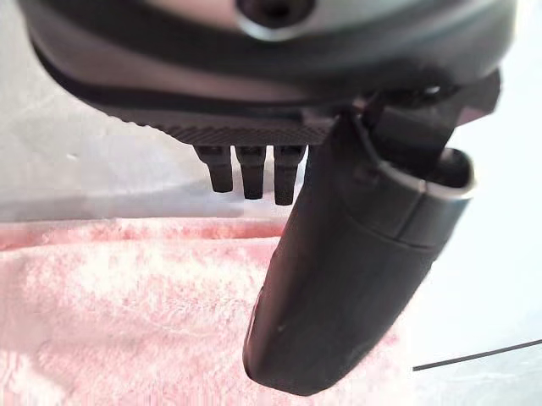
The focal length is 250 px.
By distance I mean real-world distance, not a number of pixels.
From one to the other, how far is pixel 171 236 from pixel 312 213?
139 millimetres

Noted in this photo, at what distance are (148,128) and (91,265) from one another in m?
0.097

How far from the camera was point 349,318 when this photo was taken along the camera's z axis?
0.064 metres

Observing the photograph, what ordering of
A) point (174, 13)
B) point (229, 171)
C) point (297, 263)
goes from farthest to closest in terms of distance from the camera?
point (229, 171), point (297, 263), point (174, 13)

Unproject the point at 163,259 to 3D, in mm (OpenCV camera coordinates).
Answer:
(-72, 31, 168)

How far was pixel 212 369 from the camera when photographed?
173 mm

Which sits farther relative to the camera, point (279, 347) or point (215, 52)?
point (279, 347)

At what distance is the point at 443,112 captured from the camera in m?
0.048

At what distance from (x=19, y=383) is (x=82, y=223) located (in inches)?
4.33

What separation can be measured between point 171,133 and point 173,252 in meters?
0.111

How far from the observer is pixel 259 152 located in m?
0.134

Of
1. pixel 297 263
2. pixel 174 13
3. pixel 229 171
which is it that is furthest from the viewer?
pixel 229 171

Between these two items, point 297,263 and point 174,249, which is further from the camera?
point 174,249

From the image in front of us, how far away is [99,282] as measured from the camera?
16.3 cm

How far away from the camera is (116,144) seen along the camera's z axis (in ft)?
0.573

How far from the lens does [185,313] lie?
0.169m

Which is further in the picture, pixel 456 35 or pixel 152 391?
pixel 152 391

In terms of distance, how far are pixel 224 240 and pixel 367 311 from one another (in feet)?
0.414

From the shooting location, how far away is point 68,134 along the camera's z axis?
0.171m

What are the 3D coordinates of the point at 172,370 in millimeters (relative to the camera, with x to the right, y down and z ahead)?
(-66, 105, 169)

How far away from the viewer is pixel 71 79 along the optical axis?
0.176 ft

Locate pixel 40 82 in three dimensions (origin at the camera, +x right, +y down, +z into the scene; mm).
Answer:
(-149, -84, 161)

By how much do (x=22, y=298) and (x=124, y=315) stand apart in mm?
64
